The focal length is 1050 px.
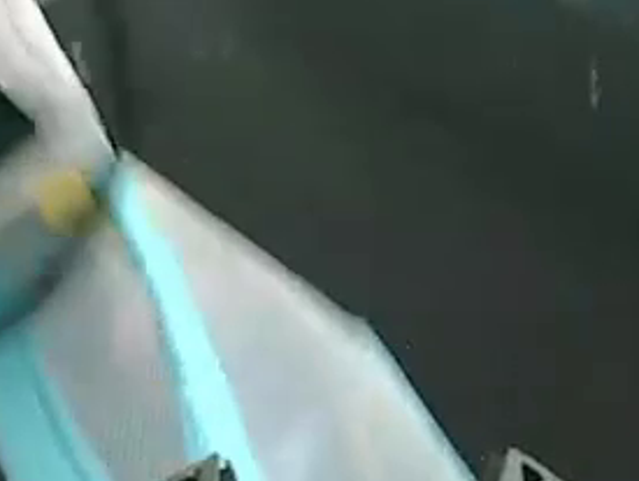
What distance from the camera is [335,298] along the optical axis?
1.244ft

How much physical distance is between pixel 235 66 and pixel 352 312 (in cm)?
13.3

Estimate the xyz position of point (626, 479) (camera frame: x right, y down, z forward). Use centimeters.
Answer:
(10.2, 8.0, 34.9)

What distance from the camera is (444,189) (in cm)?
42.3

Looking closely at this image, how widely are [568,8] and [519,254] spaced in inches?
6.28

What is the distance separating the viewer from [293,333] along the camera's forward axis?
0.367 meters

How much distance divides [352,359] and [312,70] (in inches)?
5.79

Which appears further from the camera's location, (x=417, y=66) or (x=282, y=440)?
(x=417, y=66)

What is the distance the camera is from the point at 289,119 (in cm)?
43.5

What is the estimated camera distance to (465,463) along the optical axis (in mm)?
345

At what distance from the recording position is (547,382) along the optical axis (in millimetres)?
369

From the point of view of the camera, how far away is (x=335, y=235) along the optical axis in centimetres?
39.9

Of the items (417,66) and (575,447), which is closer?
(575,447)

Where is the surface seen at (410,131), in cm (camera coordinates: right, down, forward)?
(3.8, -4.5, 44.2)

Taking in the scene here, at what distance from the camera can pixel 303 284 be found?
1.253ft

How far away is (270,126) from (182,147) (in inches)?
1.50

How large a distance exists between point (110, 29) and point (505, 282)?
19.9 centimetres

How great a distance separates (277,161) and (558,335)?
128 millimetres

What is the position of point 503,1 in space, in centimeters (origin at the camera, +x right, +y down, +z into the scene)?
(8.7, -11.3, 50.6)

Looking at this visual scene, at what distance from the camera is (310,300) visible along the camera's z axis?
0.378 metres
